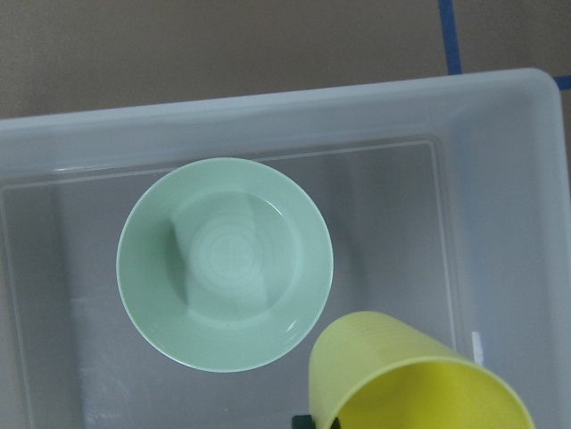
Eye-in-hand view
What's the z-distance of the frosted-white box at (268, 102) from the camera?
176 millimetres.
How far back from the point at (534, 352) is the point at (431, 153) along the optical axis?
60 millimetres.
Estimate the true distance between the sage-green bowl at (225, 263) and the frosted-white box at (268, 102).
127 millimetres.
Quick one: the sage-green bowl at (225, 263) or the point at (550, 390), which is farther out from the camera?
The sage-green bowl at (225, 263).
From this vantage point, how far off is the point at (250, 388)?
273 millimetres.
How far do you reckon the point at (550, 390) is from the point at (287, 266)?
158 millimetres.
